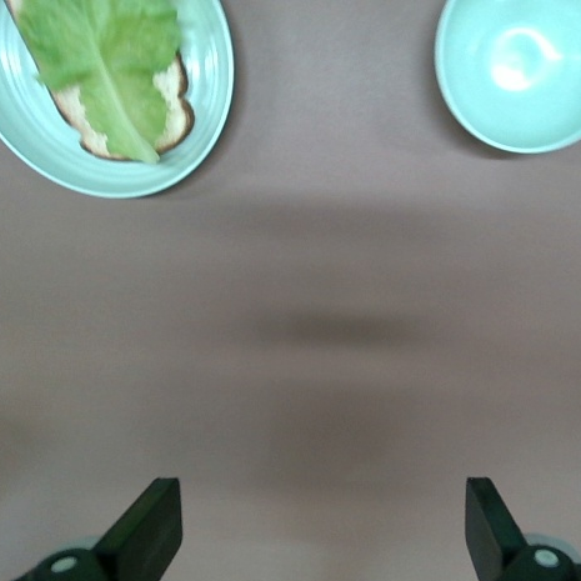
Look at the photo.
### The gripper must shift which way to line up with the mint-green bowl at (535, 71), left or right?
Right

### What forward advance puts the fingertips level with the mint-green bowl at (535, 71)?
About 22.3 cm

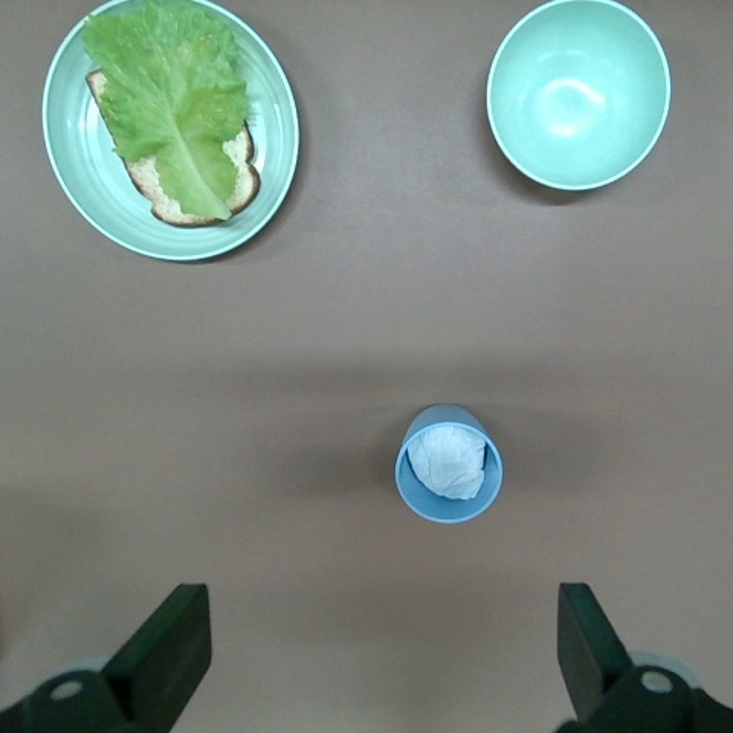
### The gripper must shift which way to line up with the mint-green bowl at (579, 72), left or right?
Right

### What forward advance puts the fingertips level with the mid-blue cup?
About 29.3 cm

